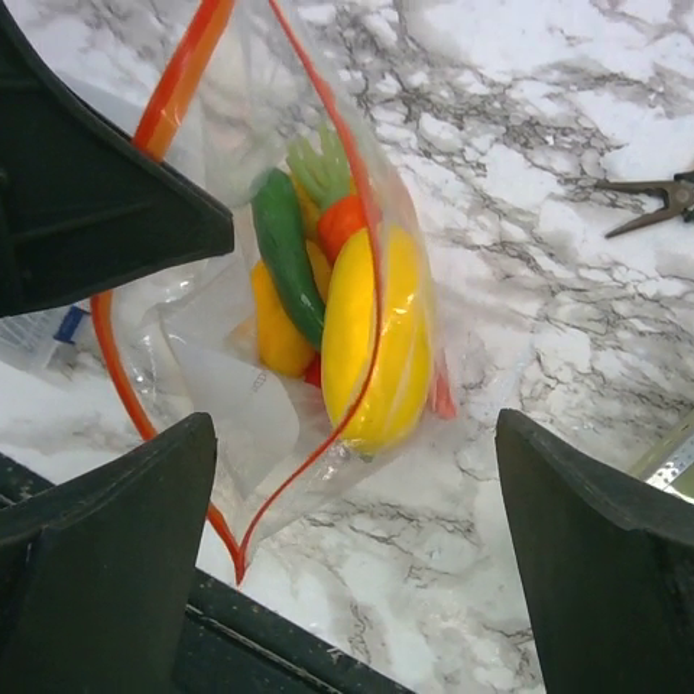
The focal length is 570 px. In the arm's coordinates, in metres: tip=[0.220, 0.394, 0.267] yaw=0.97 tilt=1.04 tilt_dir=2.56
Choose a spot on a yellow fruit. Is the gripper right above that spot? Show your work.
Yellow fruit: pixel (391, 408)
Going straight down, the gripper lands at: (371, 434)
Gap right in the image ≈ 0.008 m
Gap up in the image ≈ 0.011 m
Image right, in the arm's axes = (cos(yaw), sin(yaw)) = (cos(0.97), sin(0.97)) = (0.565, 0.825)
Image up, in the arm's axes = (-sin(yaw), cos(yaw)) = (-0.825, 0.565)
Move = gap right * image right + gap up * image up = 0.008 * (0.565, 0.825) + 0.011 * (-0.825, 0.565) = (-0.005, 0.013) m
New position = tip + move = (0.220, 0.394) + (-0.005, 0.013) = (0.215, 0.407) m
Length of the move = sqrt((-0.005)^2 + 0.013^2) = 0.014 m
Lined up (within 0.02 m)? 0.014 < 0.02, so yes
